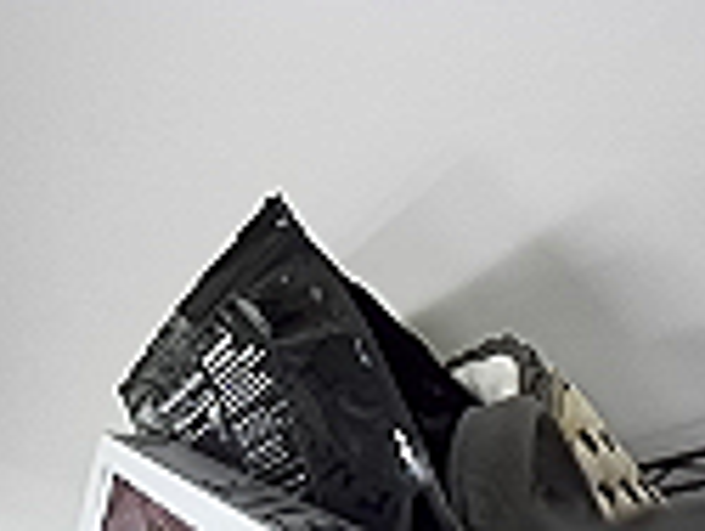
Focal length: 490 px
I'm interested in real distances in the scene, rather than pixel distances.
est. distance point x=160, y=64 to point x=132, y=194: 131 millimetres
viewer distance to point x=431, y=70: 306 millimetres
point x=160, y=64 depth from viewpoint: 400 millimetres
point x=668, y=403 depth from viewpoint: 323 millimetres
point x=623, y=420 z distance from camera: 343 millimetres
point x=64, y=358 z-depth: 672 millimetres
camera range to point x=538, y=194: 305 millimetres
